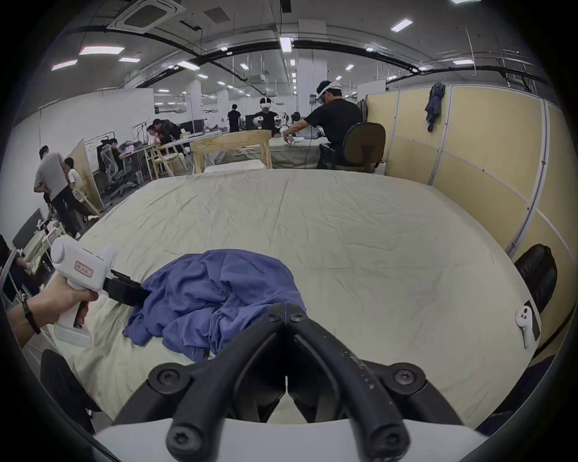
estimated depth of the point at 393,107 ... 63.6 inches
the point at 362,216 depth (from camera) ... 20.2 inches
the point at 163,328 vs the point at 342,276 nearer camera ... the point at 163,328
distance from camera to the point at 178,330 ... 7.9 inches
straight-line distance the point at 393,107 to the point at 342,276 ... 100.0 inches
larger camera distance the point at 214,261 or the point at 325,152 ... the point at 325,152
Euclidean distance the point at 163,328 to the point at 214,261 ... 6.4 inches
